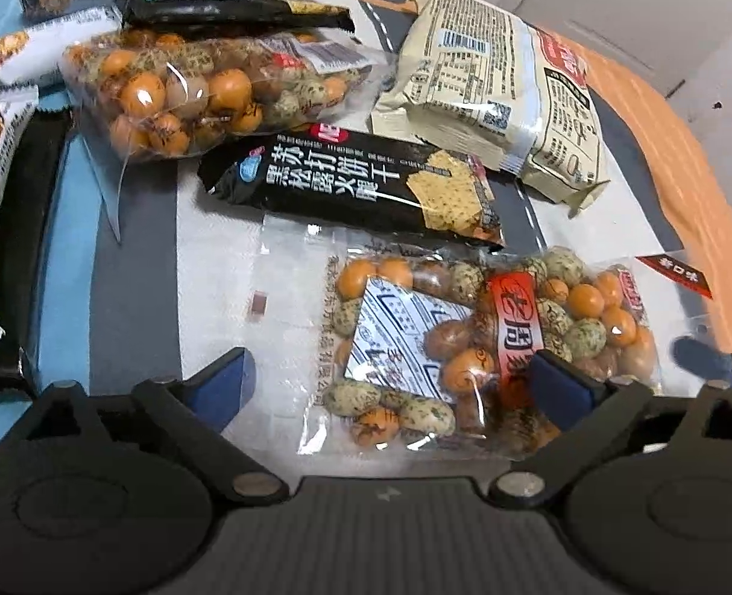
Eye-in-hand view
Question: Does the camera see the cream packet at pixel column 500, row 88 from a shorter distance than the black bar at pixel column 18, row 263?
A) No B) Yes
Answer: A) No

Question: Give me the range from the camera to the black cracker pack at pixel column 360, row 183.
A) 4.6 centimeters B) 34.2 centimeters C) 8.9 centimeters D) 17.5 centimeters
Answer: D) 17.5 centimeters

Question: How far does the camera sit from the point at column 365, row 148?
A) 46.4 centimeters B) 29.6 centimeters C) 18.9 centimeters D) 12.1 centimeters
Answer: C) 18.9 centimeters

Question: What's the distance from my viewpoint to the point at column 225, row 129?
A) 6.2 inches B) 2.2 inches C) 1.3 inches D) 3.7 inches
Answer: A) 6.2 inches

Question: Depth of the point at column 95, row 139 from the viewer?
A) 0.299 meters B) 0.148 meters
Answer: B) 0.148 meters

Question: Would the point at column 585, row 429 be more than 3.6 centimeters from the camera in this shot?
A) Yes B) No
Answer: A) Yes

